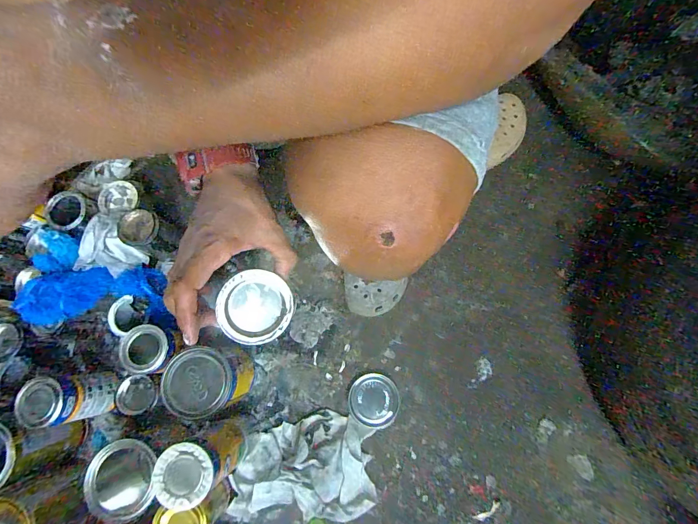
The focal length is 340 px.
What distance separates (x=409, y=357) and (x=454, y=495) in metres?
0.23

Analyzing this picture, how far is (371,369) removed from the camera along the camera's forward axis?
0.63 meters

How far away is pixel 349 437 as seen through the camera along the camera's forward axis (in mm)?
584

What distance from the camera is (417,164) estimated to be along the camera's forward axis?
0.19 m

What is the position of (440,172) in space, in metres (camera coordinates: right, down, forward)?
(0.052, -0.051, 0.195)

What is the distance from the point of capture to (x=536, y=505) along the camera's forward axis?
0.56 metres

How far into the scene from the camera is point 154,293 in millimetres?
587

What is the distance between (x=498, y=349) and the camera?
2.088ft

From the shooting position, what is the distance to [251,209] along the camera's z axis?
0.34 meters

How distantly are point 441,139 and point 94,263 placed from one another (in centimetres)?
64.5

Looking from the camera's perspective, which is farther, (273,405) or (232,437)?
(273,405)

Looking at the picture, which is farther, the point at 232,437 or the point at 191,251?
the point at 232,437

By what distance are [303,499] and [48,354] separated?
1.654ft

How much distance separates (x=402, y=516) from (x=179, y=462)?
37.8 centimetres

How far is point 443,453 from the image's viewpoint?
1.952 ft

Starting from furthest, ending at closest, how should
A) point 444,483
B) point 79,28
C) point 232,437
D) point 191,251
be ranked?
point 444,483 → point 232,437 → point 191,251 → point 79,28

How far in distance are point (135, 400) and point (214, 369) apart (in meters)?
0.17

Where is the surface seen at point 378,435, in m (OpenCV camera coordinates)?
(0.051, 0.306, 0.603)

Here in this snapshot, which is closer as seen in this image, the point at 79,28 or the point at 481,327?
the point at 79,28

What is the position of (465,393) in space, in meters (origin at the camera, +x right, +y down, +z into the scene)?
(0.211, 0.239, 0.621)

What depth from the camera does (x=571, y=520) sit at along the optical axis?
0.55 metres

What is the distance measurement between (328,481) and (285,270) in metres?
0.41

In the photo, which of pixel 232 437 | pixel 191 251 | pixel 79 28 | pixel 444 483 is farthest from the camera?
pixel 444 483
